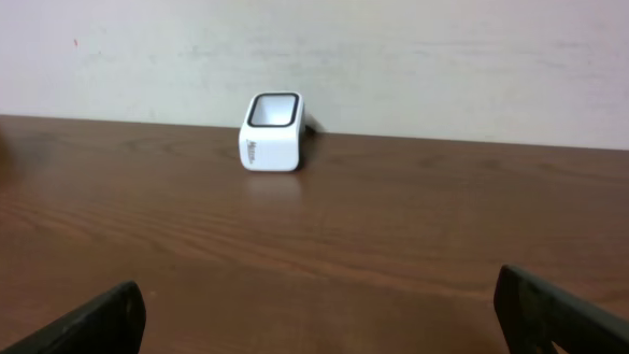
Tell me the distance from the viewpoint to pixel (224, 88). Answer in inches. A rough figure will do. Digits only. 25
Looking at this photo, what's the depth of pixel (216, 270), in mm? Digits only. 346
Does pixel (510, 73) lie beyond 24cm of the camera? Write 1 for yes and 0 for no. 1
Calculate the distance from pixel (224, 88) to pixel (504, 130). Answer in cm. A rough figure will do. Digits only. 49
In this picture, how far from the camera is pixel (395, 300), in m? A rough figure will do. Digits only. 0.30
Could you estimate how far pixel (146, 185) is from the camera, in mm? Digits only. 500
